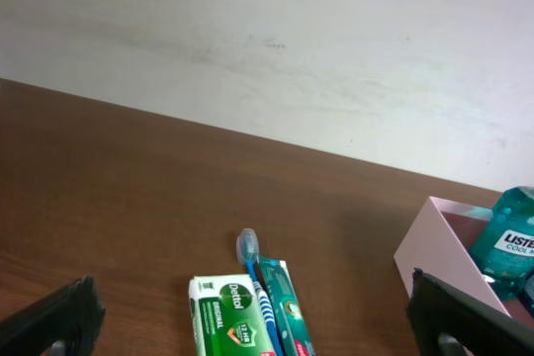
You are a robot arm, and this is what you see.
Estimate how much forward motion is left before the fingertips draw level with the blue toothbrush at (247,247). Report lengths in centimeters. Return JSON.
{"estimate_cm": 19.4}
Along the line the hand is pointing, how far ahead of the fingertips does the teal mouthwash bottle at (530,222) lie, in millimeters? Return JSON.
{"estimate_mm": 182}
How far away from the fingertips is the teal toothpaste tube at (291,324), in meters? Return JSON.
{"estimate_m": 0.191}
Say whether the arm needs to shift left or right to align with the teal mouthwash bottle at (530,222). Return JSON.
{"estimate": "right"}
